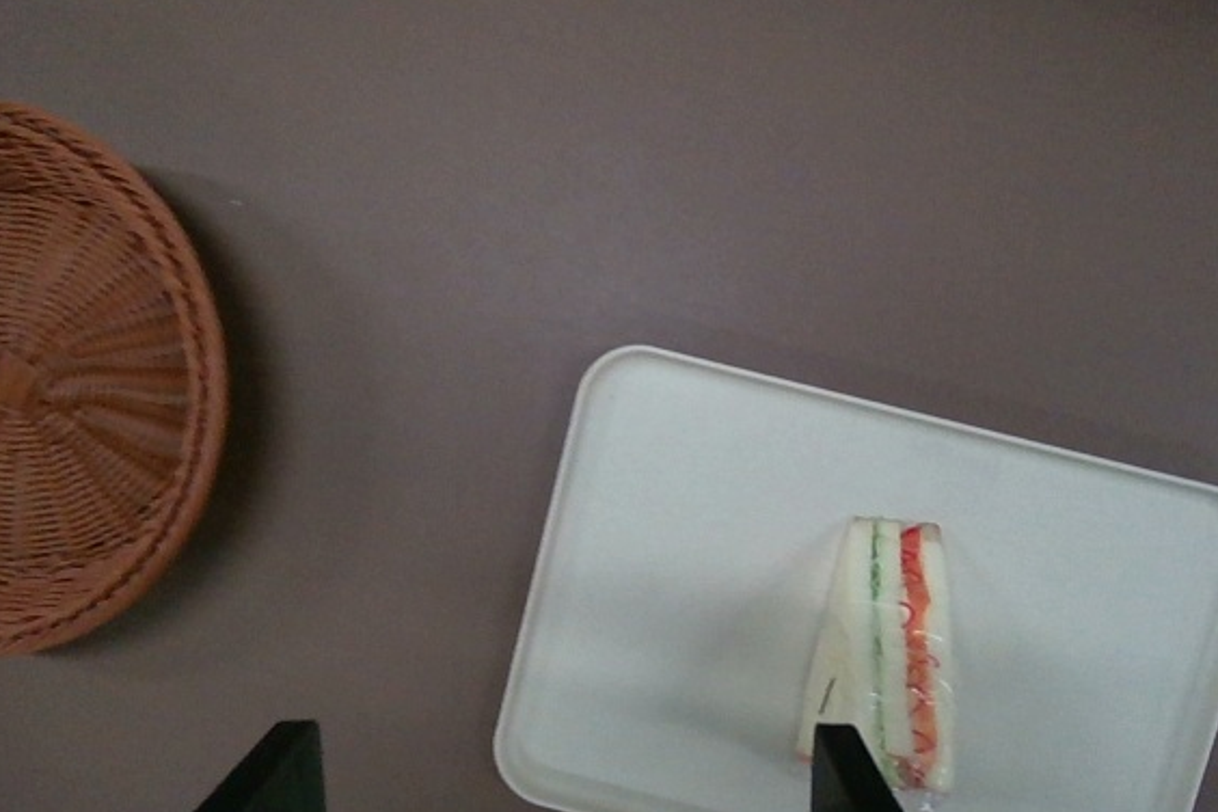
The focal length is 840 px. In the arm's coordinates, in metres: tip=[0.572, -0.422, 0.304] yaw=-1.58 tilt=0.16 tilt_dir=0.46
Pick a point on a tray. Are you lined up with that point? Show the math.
Tray: at (674, 562)
Where the gripper would land: (651, 545)
Gap right in the image ≈ 0.013 m
Gap up in the image ≈ -0.009 m
Image right, in the arm's axes = (cos(yaw), sin(yaw)) = (cos(-1.58), sin(-1.58)) = (-0.009, -1.000)
Image up, in the arm's axes = (-sin(yaw), cos(yaw)) = (1.000, -0.009)
Move = gap right × image right + gap up × image up = 0.013 × (-0.009, -1.000) + (-0.009) × (1.000, -0.009) = (-0.009, -0.013) m
New position = tip + move = (0.572, -0.422) + (-0.009, -0.013) = (0.563, -0.435) m
Distance to move = √((-0.009)² + (-0.013)²) = 0.016 m
Lined up (within 0.02 m)? 0.016 < 0.02, so yes
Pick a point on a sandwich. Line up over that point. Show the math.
Sandwich: at (890, 635)
Where the gripper would land: (651, 545)
Gap right in the image ≈ 0.122 m
Gap up in the image ≈ -0.043 m
Image right, in the arm's axes = (cos(yaw), sin(yaw)) = (cos(-1.58), sin(-1.58)) = (-0.009, -1.000)
Image up, in the arm's axes = (-sin(yaw), cos(yaw)) = (1.000, -0.009)
Move = gap right × image right + gap up × image up = 0.122 × (-0.009, -1.000) + (-0.043) × (1.000, -0.009) = (-0.044, -0.122) m
New position = tip + move = (0.572, -0.422) + (-0.044, -0.122) = (0.528, -0.544) m
Distance to move = √((-0.044)² + (-0.122)²) = 0.130 m
Already lined up (within 0.02 m)? 0.130 ≥ 0.02, so no
